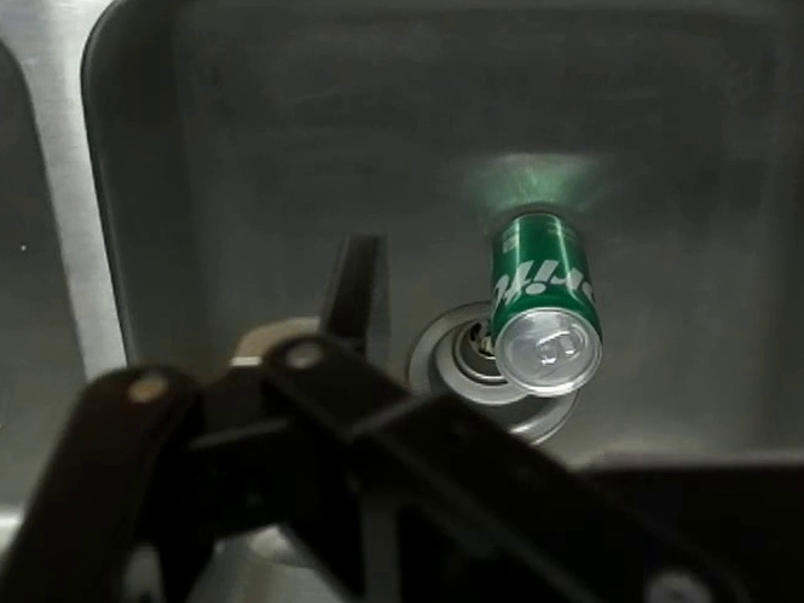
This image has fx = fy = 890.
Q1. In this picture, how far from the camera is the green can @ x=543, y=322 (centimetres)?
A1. 43 centimetres

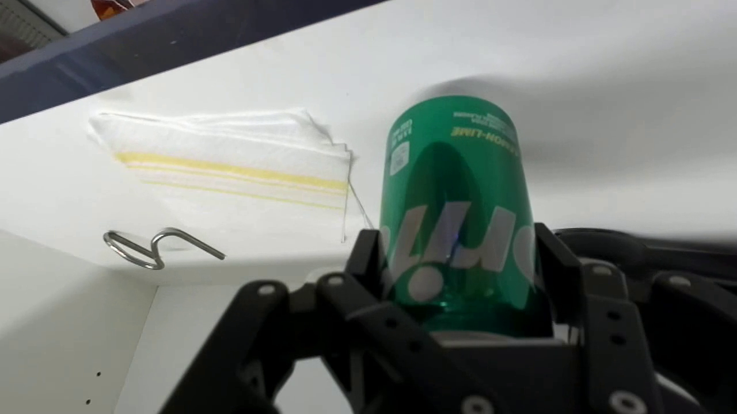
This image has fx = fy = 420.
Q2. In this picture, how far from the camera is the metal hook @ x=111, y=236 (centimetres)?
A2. 41 centimetres

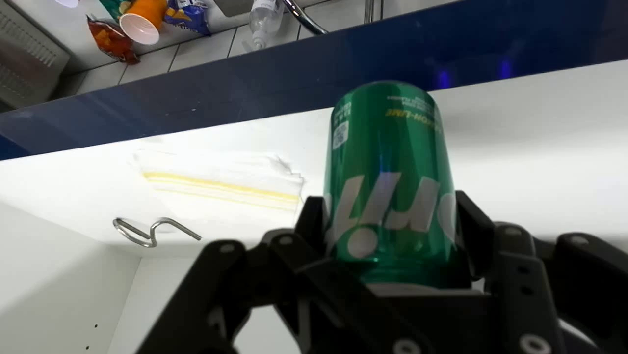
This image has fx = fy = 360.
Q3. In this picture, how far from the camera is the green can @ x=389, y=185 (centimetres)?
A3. 13 centimetres

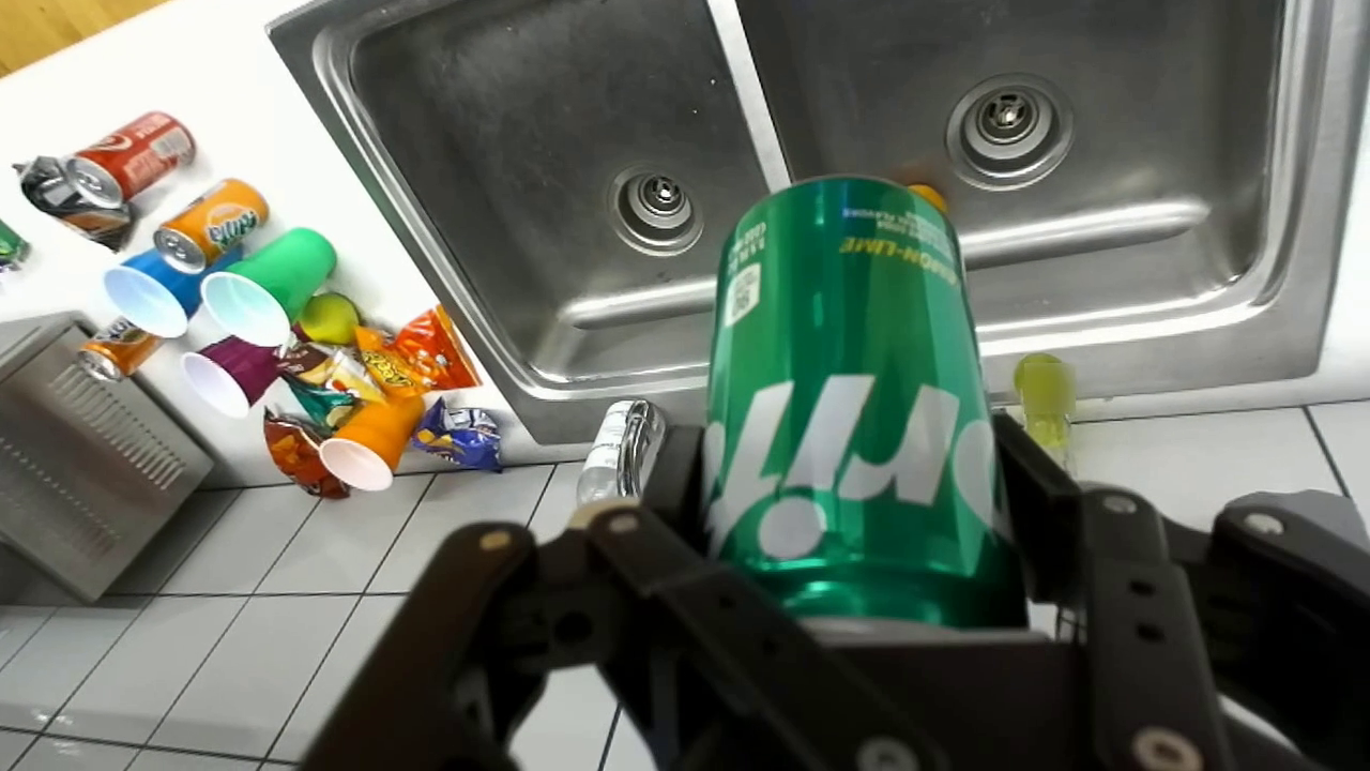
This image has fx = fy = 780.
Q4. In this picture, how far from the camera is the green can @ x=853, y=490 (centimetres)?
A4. 12 centimetres

